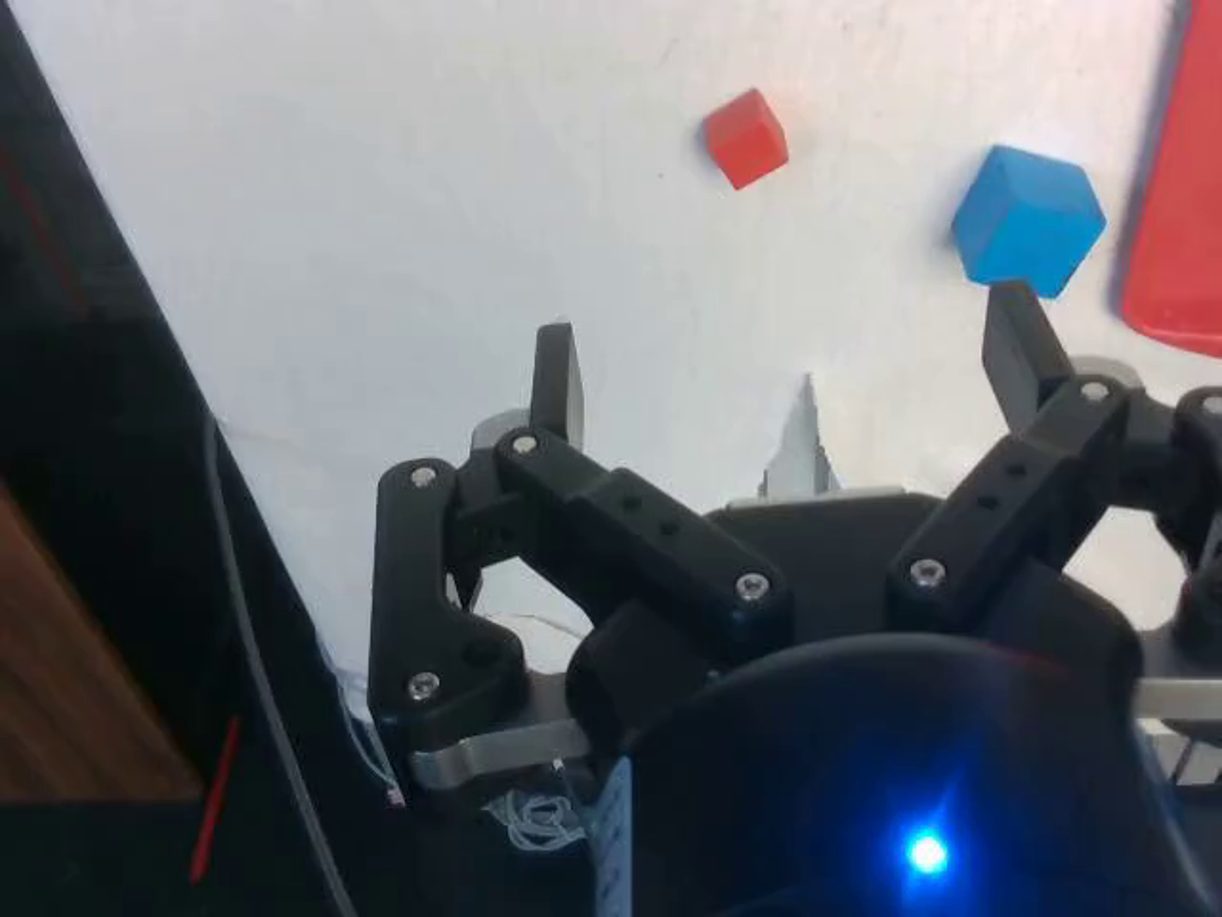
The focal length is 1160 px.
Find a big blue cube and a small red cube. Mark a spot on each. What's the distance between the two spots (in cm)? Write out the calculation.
Big blue cube: pixel (1030, 218), depth ≈ 55.0 cm
Small red cube: pixel (747, 138), depth ≈ 54.9 cm
Offset in the image plane ≈ 13.8 cm
Depth offset = 55.0 - 54.9 = 0.1 cm
Total distance = √(offset in the image plane² + depth offset²) = √(13.8² + 0.1²) = 13.8 cm
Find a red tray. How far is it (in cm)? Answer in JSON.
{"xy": [1180, 211], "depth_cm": 60.2}
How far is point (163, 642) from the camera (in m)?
1.429
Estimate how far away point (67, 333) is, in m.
1.645
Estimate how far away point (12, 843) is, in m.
1.183
